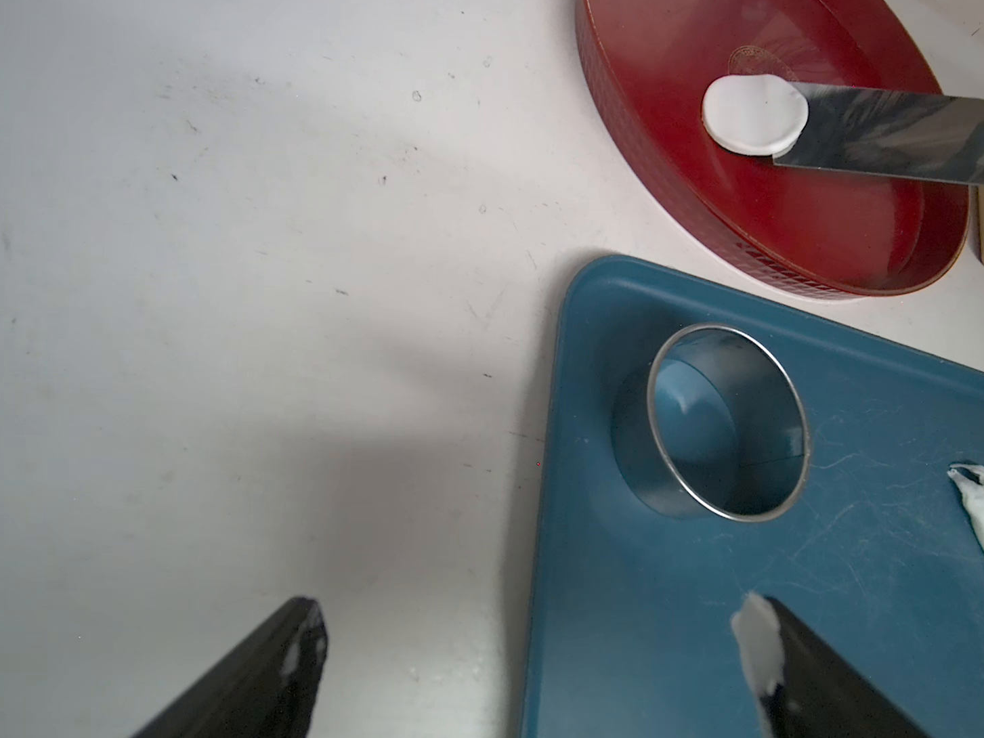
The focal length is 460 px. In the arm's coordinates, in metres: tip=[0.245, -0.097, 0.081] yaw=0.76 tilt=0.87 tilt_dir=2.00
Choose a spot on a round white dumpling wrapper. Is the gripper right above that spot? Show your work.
Round white dumpling wrapper: at (754, 115)
Where the gripper would land: (463, 579)
Gap right in the image: about 0.168 m
Gap up in the image: about 0.242 m
Image right, in the arm's axes = (cos(yaw), sin(yaw)) = (cos(0.76), sin(0.76)) = (0.725, 0.689)
Image up, in the arm's axes = (-sin(yaw), cos(yaw)) = (-0.689, 0.725)
Move = gap right * image right + gap up * image up = 0.168 * (0.725, 0.689) + 0.242 * (-0.689, 0.725) = (-0.045, 0.291) m
New position = tip + move = (0.245, -0.097) + (-0.045, 0.291) = (0.200, 0.194) m
Length of the move = sqrt((-0.045)^2 + 0.291^2) = 0.294 m
Lined up (within 0.02 m)? 0.294 >= 0.02, so no
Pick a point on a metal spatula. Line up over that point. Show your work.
Metal spatula: at (894, 136)
Where the gripper would land: (463, 579)
Gap right in the image: about 0.240 m
Gap up in the image: about 0.223 m
Image right, in the arm's axes = (cos(yaw), sin(yaw)) = (cos(0.76), sin(0.76)) = (0.725, 0.689)
Image up, in the arm's axes = (-sin(yaw), cos(yaw)) = (-0.689, 0.725)
Move = gap right * image right + gap up * image up = 0.240 * (0.725, 0.689) + 0.223 * (-0.689, 0.725) = (0.020, 0.327) m
New position = tip + move = (0.245, -0.097) + (0.020, 0.327) = (0.265, 0.230) m
Length of the move = sqrt(0.020^2 + 0.327^2) = 0.328 m
Already lined up (within 0.02 m)? 0.328 >= 0.02, so no
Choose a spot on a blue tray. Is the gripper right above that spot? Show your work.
Blue tray: at (669, 630)
Where the gripper would land: (463, 579)
Gap right in the image: about 0.079 m
Gap up in the image: about -0.020 m
Image right, in the arm's axes = (cos(yaw), sin(yaw)) = (cos(0.76), sin(0.76)) = (0.725, 0.689)
Image up, in the arm's axes = (-sin(yaw), cos(yaw)) = (-0.689, 0.725)
Move = gap right * image right + gap up * image up = 0.079 * (0.725, 0.689) + (-0.020) * (-0.689, 0.725) = (0.071, 0.040) m
New position = tip + move = (0.245, -0.097) + (0.071, 0.040) = (0.316, -0.057) m
Length of the move = sqrt(0.071^2 + 0.040^2) = 0.081 m
Lined up (within 0.02 m)? 0.081 >= 0.02, so no
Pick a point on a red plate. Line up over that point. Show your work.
Red plate: at (845, 242)
Where the gripper would land: (463, 579)
Gap right in the image: about 0.230 m
Gap up in the image: about 0.173 m
Image right, in the arm's axes = (cos(yaw), sin(yaw)) = (cos(0.76), sin(0.76)) = (0.725, 0.689)
Image up, in the arm's axes = (-sin(yaw), cos(yaw)) = (-0.689, 0.725)
Move = gap right * image right + gap up * image up = 0.230 * (0.725, 0.689) + 0.173 * (-0.689, 0.725) = (0.048, 0.284) m
New position = tip + move = (0.245, -0.097) + (0.048, 0.284) = (0.293, 0.187) m
Length of the move = sqrt(0.048^2 + 0.284^2) = 0.288 m
Already lined up (within 0.02 m)? 0.288 >= 0.02, so no
